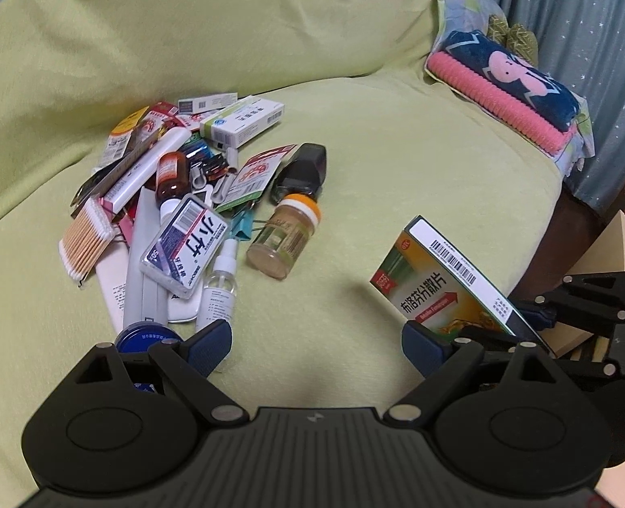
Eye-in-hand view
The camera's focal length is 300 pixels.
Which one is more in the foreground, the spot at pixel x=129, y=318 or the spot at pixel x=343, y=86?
The spot at pixel x=129, y=318
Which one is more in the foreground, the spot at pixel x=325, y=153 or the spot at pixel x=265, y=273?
The spot at pixel x=265, y=273
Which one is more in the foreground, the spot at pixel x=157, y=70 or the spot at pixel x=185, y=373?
The spot at pixel x=185, y=373
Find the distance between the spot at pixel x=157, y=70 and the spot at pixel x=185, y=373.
Roughly 52.2 centimetres
